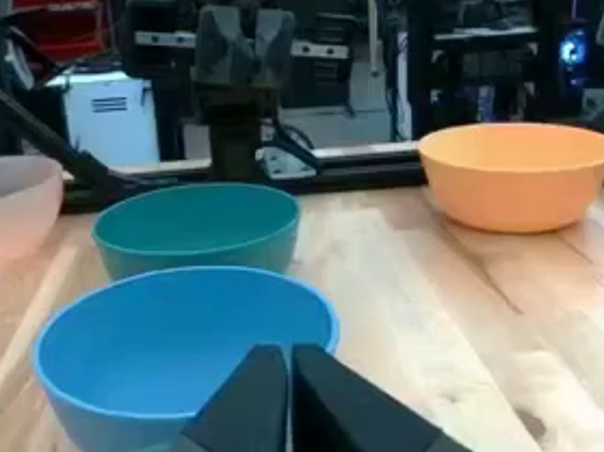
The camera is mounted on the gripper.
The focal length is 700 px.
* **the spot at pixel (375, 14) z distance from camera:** 127.8 inches.
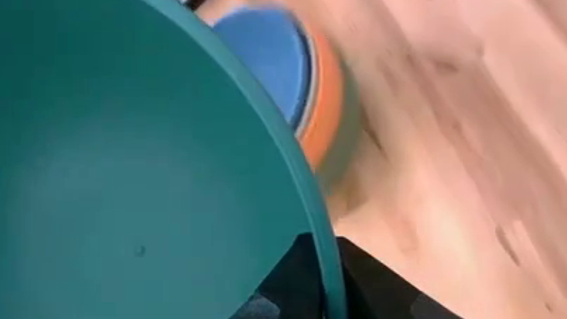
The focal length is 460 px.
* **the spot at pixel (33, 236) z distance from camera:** 5.8 inches.
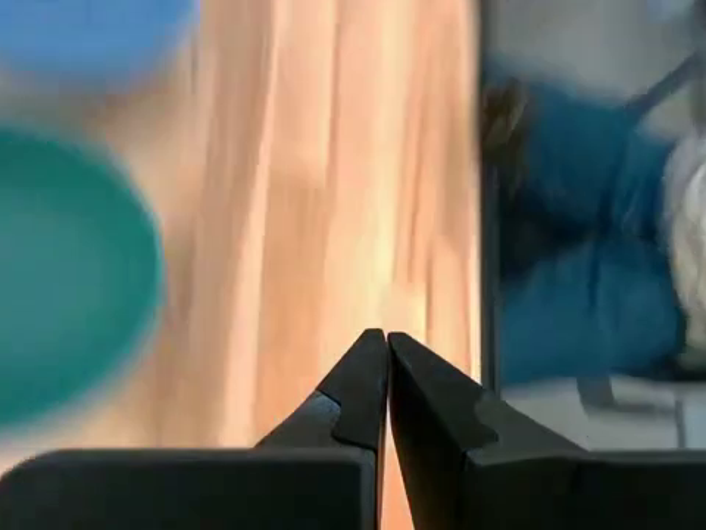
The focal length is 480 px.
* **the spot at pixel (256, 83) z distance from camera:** 12.8 inches.
